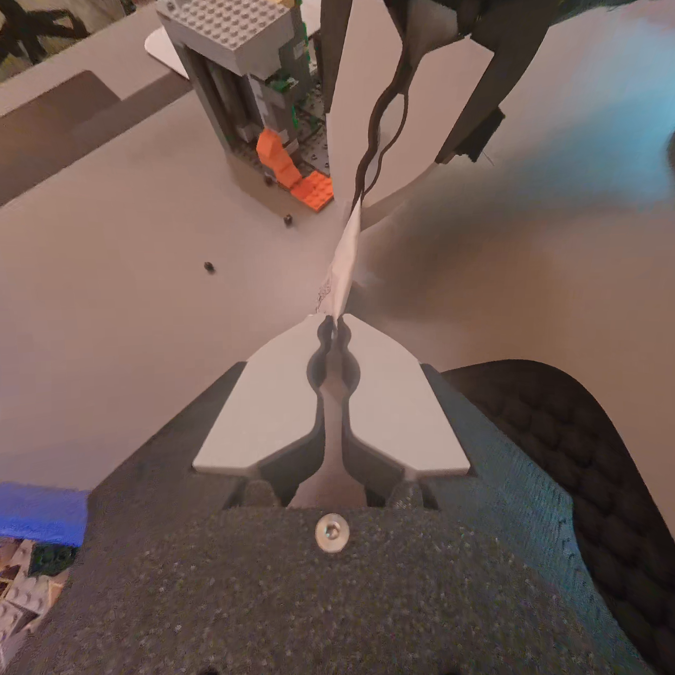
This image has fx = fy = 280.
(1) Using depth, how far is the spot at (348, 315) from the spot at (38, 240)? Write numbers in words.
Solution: Three hundred seventeen millimetres.
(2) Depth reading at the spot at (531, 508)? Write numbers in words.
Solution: Fifty-seven millimetres.
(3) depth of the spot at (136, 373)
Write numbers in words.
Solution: Two hundred eight millimetres.
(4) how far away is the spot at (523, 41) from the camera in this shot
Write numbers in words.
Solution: One hundred nine millimetres.
